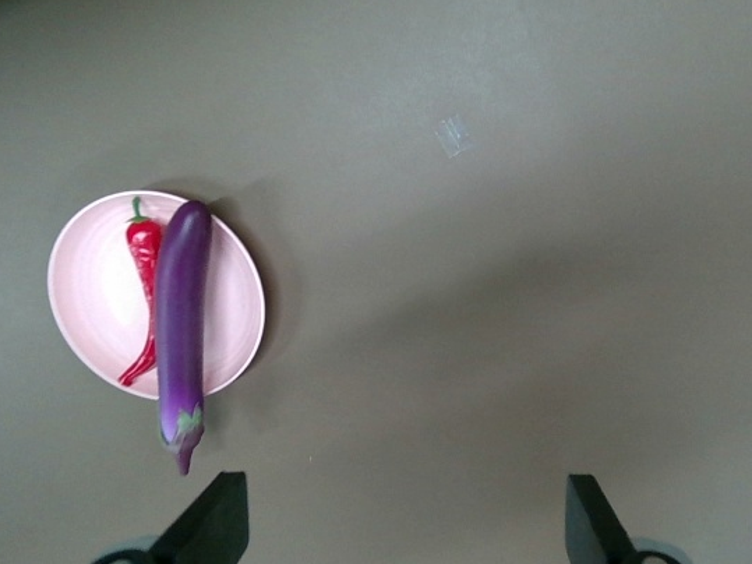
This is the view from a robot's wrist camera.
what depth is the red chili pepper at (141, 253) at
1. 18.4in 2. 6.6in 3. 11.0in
1.
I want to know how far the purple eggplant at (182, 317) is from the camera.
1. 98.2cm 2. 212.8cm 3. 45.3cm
3.
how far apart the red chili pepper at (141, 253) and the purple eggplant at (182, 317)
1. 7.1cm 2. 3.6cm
1.
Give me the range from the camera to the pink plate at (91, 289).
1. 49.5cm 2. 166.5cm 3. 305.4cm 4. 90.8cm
1.
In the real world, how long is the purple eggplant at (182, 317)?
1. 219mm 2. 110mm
1.
